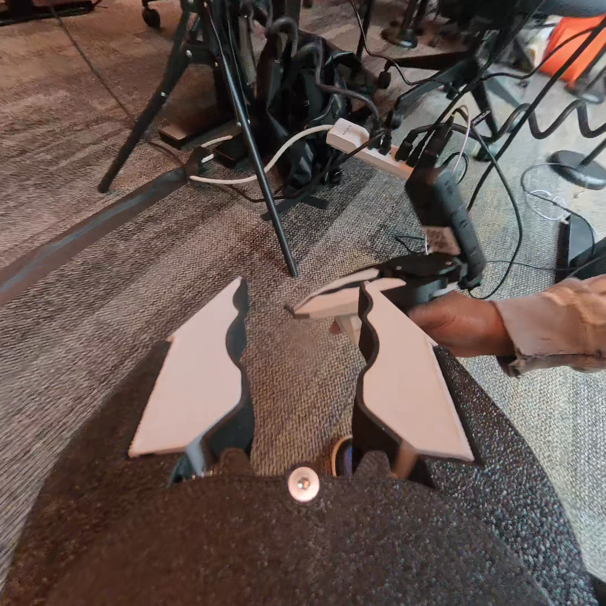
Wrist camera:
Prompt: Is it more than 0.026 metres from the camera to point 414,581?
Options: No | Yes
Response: Yes

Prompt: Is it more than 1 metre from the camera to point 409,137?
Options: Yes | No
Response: No

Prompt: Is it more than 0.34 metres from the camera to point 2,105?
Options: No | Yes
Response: Yes

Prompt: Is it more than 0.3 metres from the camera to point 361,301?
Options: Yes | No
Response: No

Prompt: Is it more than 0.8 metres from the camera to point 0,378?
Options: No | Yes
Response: No

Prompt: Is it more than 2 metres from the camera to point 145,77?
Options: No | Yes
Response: No

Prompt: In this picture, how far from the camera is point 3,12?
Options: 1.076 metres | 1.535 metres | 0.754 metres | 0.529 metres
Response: 1.076 metres

